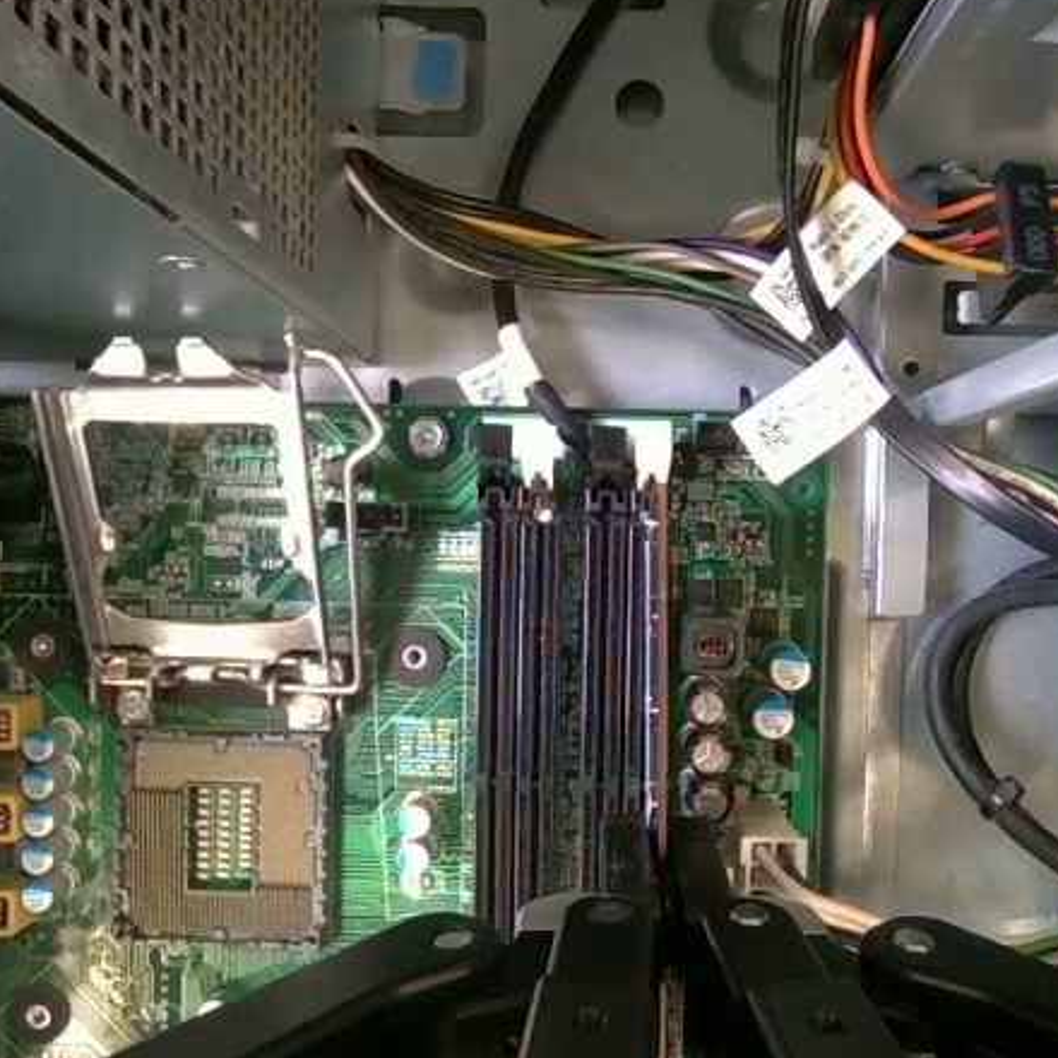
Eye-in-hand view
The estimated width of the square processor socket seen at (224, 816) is 4.0 cm.
